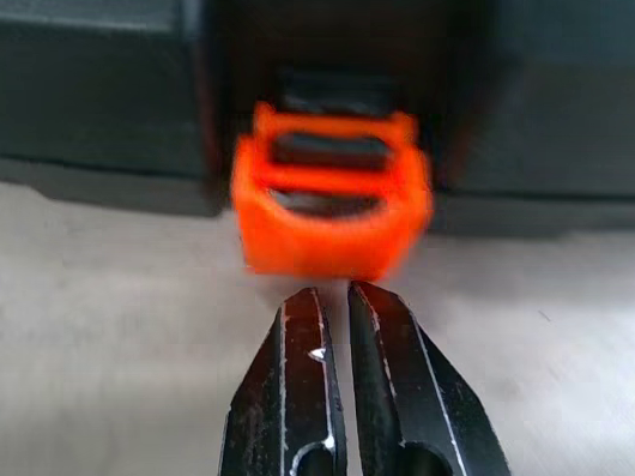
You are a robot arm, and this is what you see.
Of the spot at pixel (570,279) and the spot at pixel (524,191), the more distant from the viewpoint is the spot at pixel (570,279).
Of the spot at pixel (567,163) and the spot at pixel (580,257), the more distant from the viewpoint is the spot at pixel (580,257).
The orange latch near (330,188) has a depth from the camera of 7.8 centimeters.
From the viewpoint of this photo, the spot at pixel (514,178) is 8.2 centimeters away.
